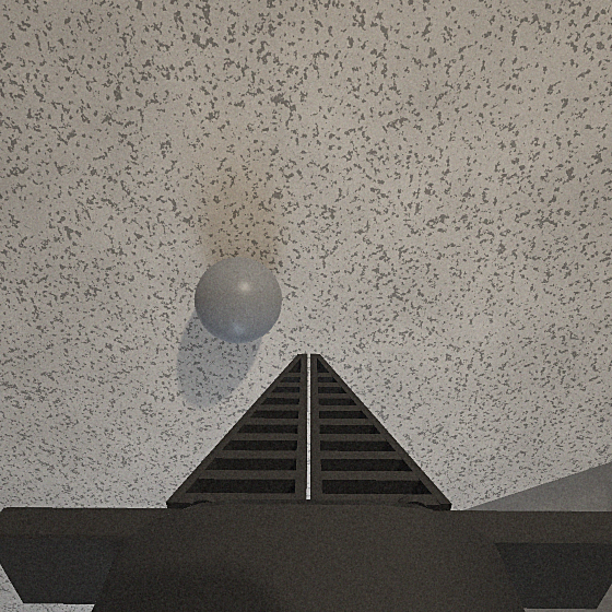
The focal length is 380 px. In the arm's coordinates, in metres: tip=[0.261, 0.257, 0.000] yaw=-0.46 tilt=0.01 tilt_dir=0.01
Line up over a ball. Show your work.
Ball: pixel (238, 299)
Going straight down, the gripper lands at: (307, 273)
Offset right in the image ≈ -0.031 m
Offset up in the image ≈ 0.004 m
Image right, in the arm's axes = (cos(yaw), sin(yaw)) = (cos(-0.46), sin(-0.46)) = (0.896, -0.444)
Image up, in the arm's axes = (-sin(yaw), cos(yaw)) = (0.444, 0.896)
Move = offset right × image right + offset up × image up = -0.031 × (0.896, -0.444) + 0.004 × (0.444, 0.896) = (-0.026, 0.017) m
Target = tip + move = (0.261, 0.257) + (-0.026, 0.017) = (0.235, 0.274) m
Length of the move = √((-0.026)² + 0.017²) = 0.031 m
Lined up before moving (within 0.02 m)? 0.031 ≥ 0.02, so no
